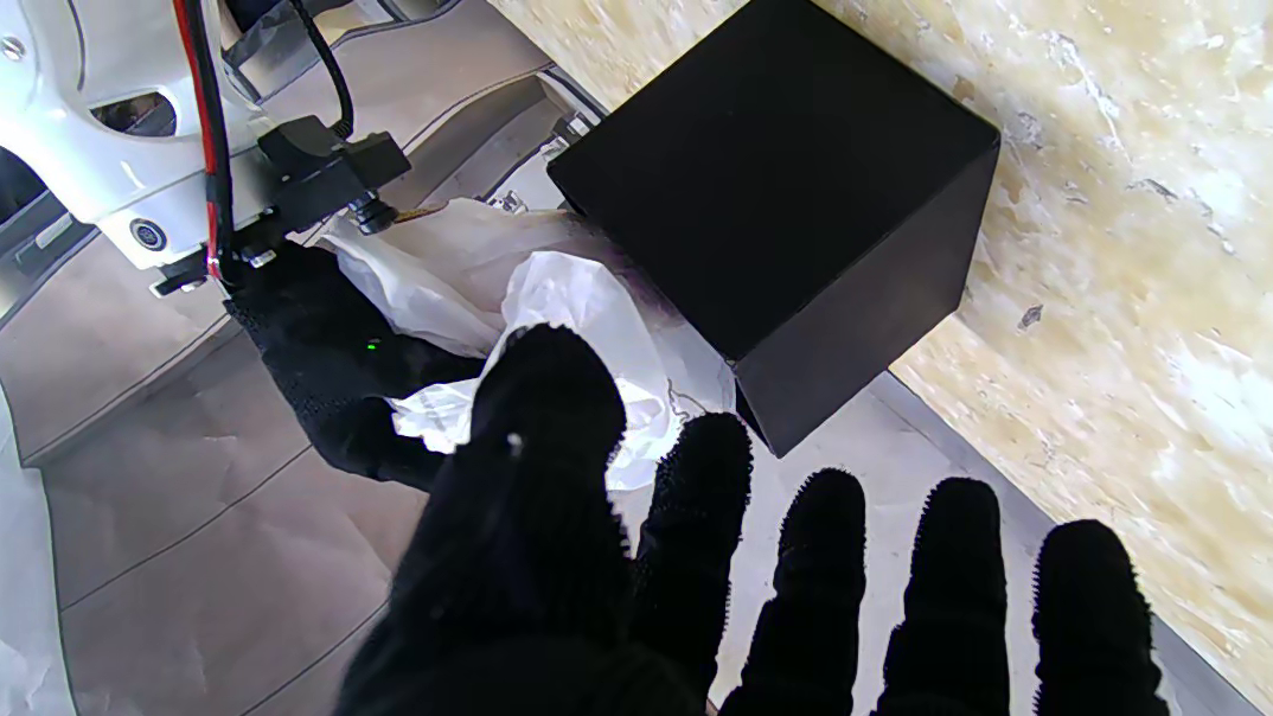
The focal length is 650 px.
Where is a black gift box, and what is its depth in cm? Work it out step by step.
Position in the image: (781, 176)
Opposite edges: (673, 303), (936, 90)
Size in the image = √((936 − 673)² + (303 − 90)²) = 338 px
Physical size ≈ 14.4 cm
Distance from the camera = focal length × physical size ÷ size in the image = 650 × 14.4 ÷ 338 = 27.7 cm
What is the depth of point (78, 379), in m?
0.817
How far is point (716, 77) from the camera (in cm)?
30.1
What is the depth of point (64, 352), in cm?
83.4
